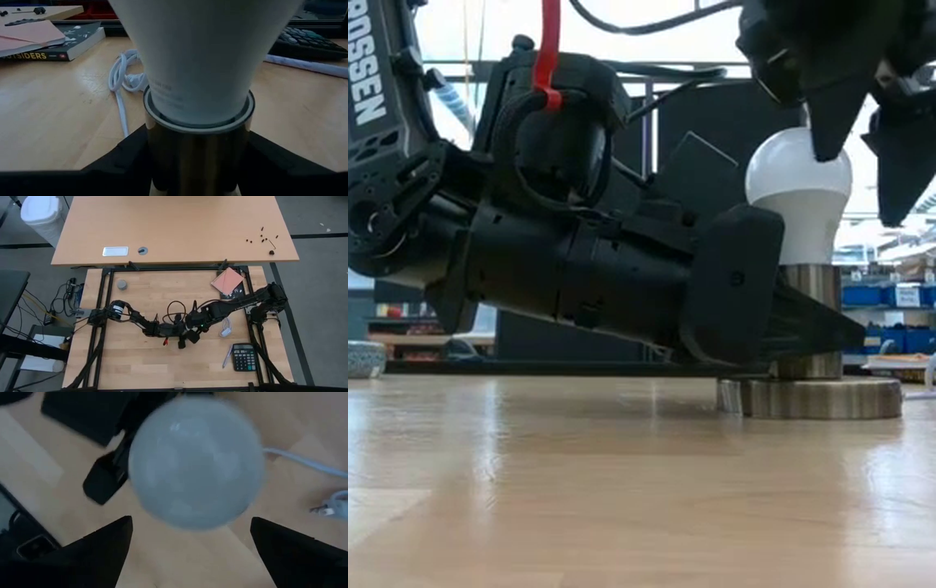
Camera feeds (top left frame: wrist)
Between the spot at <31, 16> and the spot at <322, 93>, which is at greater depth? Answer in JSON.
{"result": "spot at <31, 16>"}
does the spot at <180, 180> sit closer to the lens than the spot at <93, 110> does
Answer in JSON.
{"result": true}
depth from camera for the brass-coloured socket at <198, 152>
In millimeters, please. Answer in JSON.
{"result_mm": 67}
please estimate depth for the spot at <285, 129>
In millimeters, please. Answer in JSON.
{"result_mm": 162}
